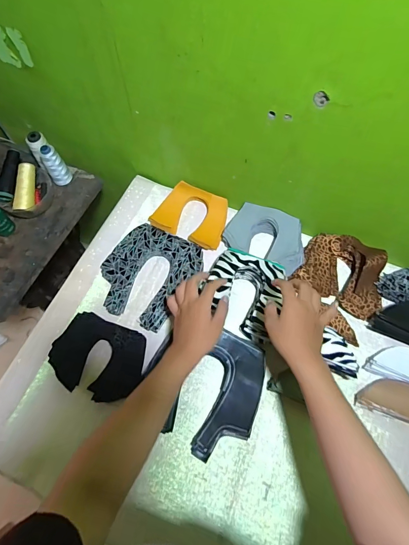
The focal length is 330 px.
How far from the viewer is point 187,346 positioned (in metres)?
0.50

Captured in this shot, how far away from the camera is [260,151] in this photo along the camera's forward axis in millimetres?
550

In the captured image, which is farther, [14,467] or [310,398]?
[14,467]

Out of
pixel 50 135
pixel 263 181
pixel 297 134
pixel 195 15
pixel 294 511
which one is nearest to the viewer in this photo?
pixel 195 15

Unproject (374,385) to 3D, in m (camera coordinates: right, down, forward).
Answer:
(0.285, 0.177, 0.608)

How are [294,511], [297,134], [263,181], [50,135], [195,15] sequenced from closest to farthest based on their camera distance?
[195,15] < [297,134] < [294,511] < [263,181] < [50,135]

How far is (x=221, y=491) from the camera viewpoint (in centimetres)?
56.4

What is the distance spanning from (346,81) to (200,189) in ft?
1.32

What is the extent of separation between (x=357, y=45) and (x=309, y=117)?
0.389ft

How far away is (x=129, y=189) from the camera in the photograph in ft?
2.48

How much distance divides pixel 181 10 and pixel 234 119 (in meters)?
0.18

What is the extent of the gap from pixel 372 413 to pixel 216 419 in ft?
0.83

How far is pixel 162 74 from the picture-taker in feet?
1.56

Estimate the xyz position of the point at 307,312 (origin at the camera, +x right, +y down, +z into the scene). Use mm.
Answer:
(148, 49, 498)

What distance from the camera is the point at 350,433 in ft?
1.38

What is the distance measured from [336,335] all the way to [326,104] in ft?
1.20

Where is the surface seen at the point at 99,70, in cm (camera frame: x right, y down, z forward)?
(-19.0, -36.7, 52.8)

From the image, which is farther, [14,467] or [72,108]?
[72,108]

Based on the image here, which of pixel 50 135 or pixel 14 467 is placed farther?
pixel 50 135

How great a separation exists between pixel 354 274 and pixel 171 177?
0.44 m

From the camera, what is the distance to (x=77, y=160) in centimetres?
82.9

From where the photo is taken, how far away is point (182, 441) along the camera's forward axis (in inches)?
23.26

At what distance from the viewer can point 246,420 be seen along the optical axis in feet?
1.87
